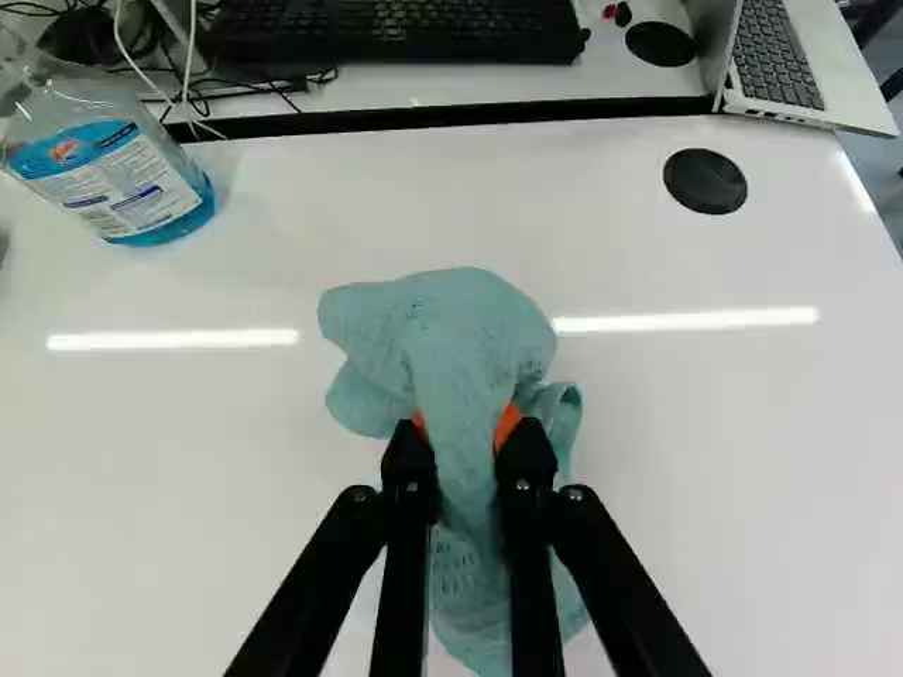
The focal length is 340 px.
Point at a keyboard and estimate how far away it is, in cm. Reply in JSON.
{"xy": [251, 31], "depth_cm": 37.1}
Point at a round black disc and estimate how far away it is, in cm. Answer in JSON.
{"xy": [703, 179], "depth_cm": 35.6}
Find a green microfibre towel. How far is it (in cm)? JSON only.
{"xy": [449, 346], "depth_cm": 11.9}
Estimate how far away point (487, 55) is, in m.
0.390
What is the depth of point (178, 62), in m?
0.367
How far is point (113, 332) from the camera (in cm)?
30.5
